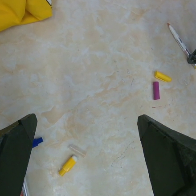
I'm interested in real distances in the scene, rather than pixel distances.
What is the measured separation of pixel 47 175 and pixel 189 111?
34.5 cm

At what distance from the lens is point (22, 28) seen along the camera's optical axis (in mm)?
329

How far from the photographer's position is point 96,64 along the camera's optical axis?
1.205 feet

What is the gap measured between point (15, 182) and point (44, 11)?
0.309 meters

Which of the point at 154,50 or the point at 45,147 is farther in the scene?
the point at 154,50

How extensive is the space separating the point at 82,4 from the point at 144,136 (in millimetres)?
351

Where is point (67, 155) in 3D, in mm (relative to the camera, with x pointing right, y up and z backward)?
(-56, -105, -318)

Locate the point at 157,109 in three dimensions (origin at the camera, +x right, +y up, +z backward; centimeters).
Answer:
(13.1, -2.6, -39.6)

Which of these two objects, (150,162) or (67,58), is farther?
(67,58)

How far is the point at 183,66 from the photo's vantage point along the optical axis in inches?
17.41

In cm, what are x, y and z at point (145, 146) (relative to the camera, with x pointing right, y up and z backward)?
(3.5, -3.6, -13.3)

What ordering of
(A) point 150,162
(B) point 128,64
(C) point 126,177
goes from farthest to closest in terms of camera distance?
(B) point 128,64, (C) point 126,177, (A) point 150,162

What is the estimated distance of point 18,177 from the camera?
4.26 inches

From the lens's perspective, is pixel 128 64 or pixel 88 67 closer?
pixel 88 67

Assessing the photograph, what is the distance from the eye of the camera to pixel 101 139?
344 millimetres

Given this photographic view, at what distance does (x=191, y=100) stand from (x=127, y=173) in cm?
23.6

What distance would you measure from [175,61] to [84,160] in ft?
1.043

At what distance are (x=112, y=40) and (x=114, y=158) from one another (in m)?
0.250

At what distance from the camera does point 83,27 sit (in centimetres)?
37.3

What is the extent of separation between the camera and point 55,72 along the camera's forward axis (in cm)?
33.6

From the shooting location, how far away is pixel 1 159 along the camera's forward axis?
0.087 m

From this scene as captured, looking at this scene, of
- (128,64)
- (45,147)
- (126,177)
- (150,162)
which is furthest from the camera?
(128,64)

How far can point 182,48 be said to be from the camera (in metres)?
0.450
